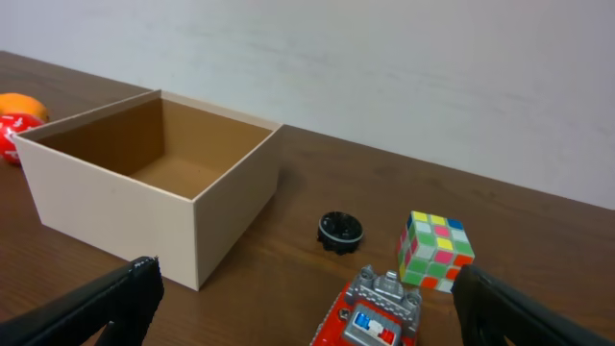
Input: sideways move needed to align with the colour cube at (x=434, y=249) (inches)? Leave out the unit. Count right as positive.
Output: 4.9
Input: How far does the red toy vehicle at (x=375, y=312) sit to either side of the jaws (inches)? Leave out the unit. Count right as positive.
Output: 1.9
Input: how far ahead of the gripper tips is the red toy vehicle at (x=375, y=312) along its axis
In inches, please. Leave out the unit.
Output: 3.3
Input: How far in front of the tool tip does the colour cube at (x=434, y=249) sit along the approach axis, ignoring sideways offset (inches)? Leave out the unit.
Output: 6.7
